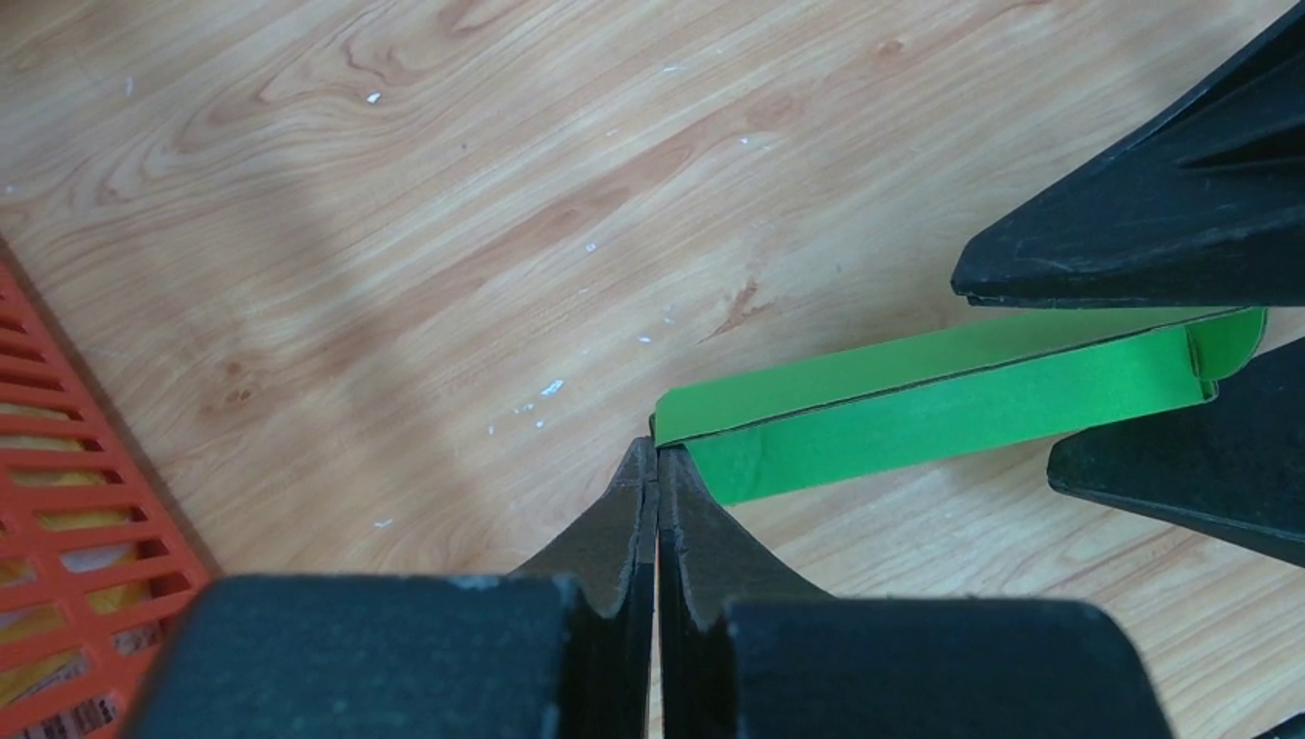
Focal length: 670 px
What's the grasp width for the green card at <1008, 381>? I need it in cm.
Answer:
2.6 cm.
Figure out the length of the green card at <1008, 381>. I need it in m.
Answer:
0.121 m.
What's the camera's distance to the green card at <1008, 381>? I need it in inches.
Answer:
5.3 in.
